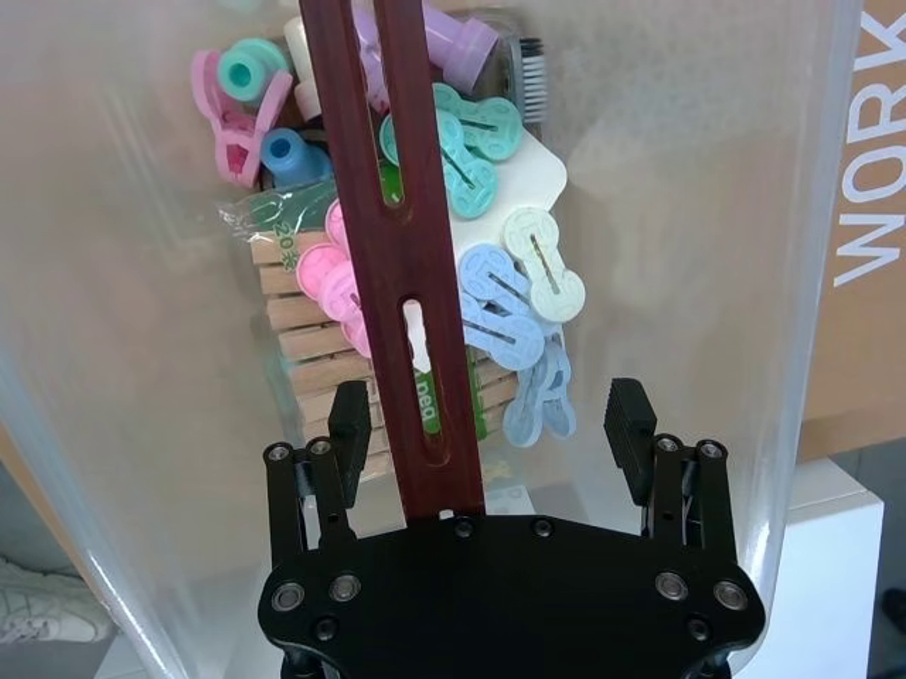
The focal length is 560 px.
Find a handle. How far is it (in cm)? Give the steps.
Location: (384, 212)
Endpoints: (352, 264), (452, 244)
Size in pixels = √((452 - 352)² + (264 - 244)²) = 102 px
Physical size ≈ 2.0 cm
Distance = focal length × physical size / size in pixels = 560 × 2.0 / 102 = 11.0 cm
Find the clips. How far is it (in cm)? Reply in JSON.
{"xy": [496, 297], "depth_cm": 24.6}
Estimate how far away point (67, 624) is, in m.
0.930
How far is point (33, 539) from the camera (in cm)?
93.7
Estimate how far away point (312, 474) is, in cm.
14.9
